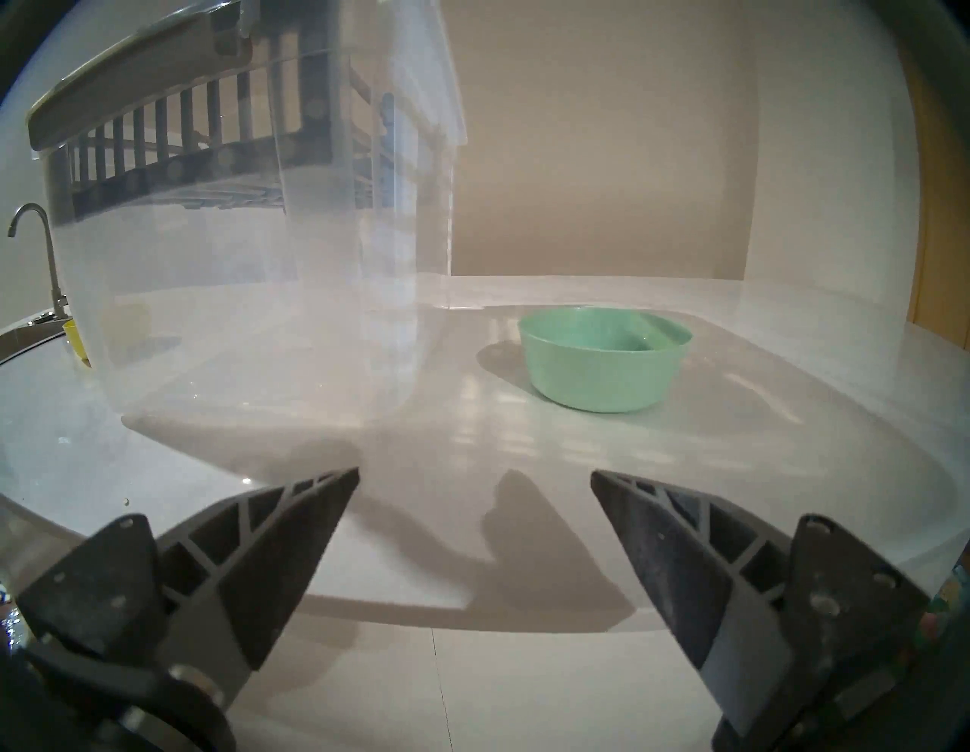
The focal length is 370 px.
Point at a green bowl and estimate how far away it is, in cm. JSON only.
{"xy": [603, 362], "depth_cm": 20.7}
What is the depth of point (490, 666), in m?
0.098
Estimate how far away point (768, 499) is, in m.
0.153
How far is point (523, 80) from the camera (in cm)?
94.9
